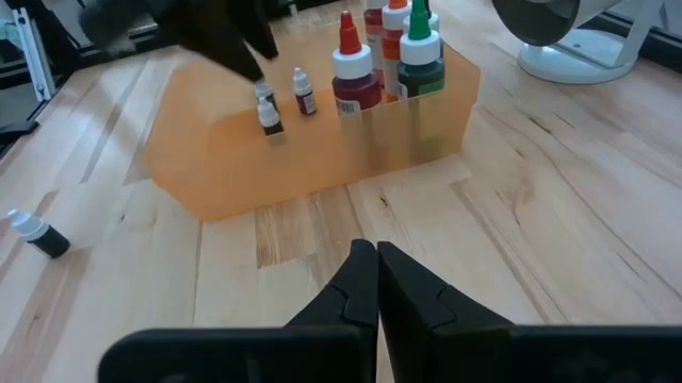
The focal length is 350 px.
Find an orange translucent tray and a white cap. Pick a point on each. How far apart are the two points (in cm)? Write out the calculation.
Orange translucent tray: pixel (230, 170), depth ≈ 24.8 cm
White cap: pixel (354, 67), depth ≈ 23.0 cm
Difference across the image ≈ 11.1 cm
Depth difference = 24.8 − 23.0 = 1.8 cm
Straight-line distance = √(difference across the image² + depth difference²) = √(11.1² + 1.8²) = 11.2 cm
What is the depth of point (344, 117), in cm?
23.4
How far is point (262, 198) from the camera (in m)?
0.276
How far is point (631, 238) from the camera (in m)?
0.209
